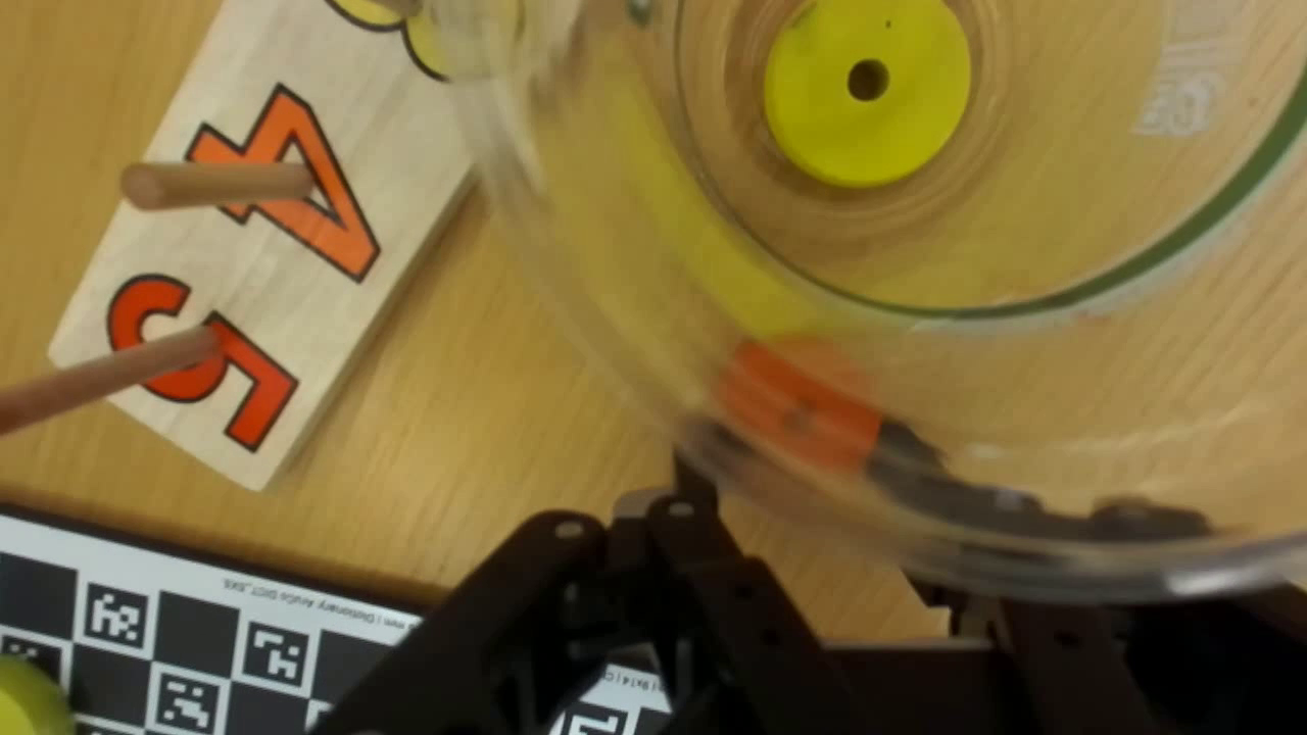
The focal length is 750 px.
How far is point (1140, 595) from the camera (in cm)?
11.1
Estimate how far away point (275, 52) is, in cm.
13.9
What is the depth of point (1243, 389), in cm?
16.0
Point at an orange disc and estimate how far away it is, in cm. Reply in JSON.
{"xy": [802, 393], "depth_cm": 16.4}
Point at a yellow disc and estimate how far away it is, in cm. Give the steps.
Location: (888, 124)
Opposite edges: (764, 94), (968, 94)
Span in the image = 968 - 764 = 204 px
True span ≈ 3.7 cm
Depth = focal length × true span / span in the image = 750 × 3.7 / 204 = 13.6 cm
